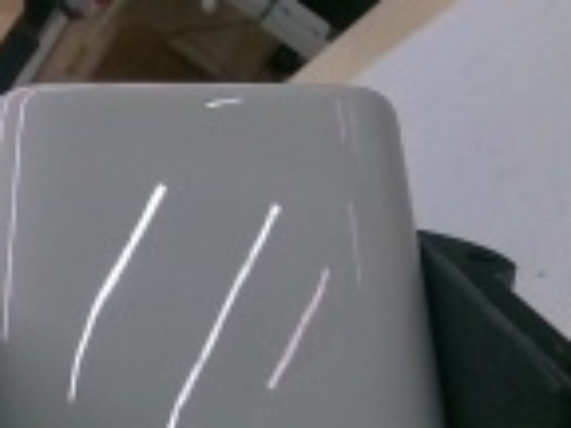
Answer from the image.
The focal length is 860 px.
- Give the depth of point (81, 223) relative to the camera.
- Approximately 8.0 centimeters.
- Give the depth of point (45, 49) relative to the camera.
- Approximately 285.7 centimeters.
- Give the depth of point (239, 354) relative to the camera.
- Approximately 7.7 centimeters.
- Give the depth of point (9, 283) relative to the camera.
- Approximately 7.7 centimeters.
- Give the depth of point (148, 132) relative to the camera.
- Approximately 8.6 centimeters.
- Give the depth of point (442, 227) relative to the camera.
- Approximately 33.8 centimeters.
